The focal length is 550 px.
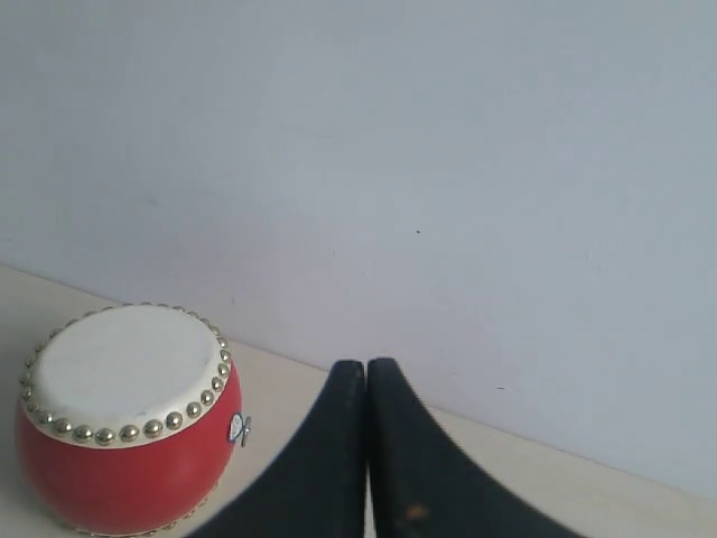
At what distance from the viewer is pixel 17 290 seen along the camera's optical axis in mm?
558

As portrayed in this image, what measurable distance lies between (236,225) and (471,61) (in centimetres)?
24.1

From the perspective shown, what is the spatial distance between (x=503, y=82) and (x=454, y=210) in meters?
0.096

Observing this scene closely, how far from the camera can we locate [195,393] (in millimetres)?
335

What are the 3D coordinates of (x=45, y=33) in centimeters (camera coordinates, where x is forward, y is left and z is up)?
(45.6, 25.5, 17.5)

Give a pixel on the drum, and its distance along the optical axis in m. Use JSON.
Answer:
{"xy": [121, 416], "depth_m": 0.312}

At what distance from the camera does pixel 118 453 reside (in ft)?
1.014

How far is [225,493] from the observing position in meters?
0.401

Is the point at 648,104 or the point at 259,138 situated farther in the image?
the point at 259,138

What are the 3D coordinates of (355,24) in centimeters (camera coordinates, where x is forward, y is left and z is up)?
(36.9, 0.1, 14.8)

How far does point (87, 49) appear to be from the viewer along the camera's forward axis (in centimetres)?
45.1

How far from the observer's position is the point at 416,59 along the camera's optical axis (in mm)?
367

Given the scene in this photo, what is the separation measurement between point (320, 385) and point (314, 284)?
0.100 metres

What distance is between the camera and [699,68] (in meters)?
0.316

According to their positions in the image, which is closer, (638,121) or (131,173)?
(638,121)

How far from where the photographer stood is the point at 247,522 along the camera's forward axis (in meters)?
0.064

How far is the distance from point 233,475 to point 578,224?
1.020 ft

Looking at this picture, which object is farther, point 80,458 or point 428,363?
point 428,363
